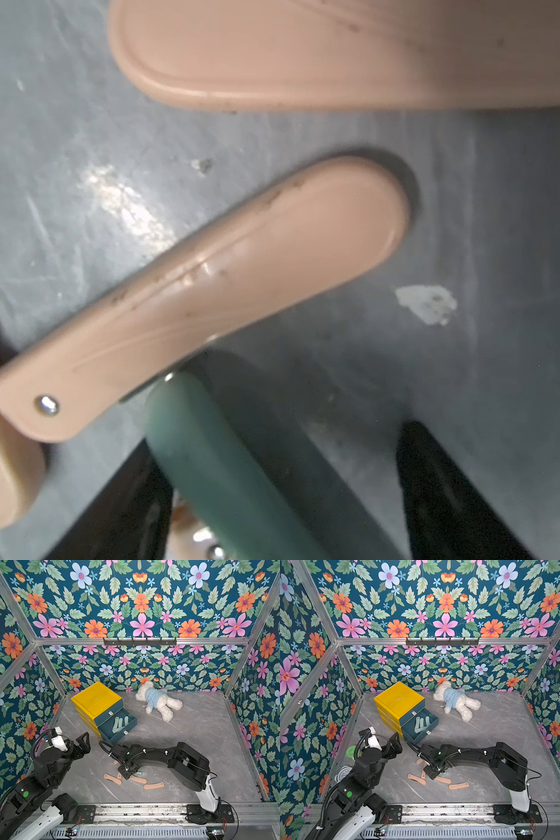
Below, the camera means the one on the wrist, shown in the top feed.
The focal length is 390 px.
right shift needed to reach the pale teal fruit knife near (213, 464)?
No
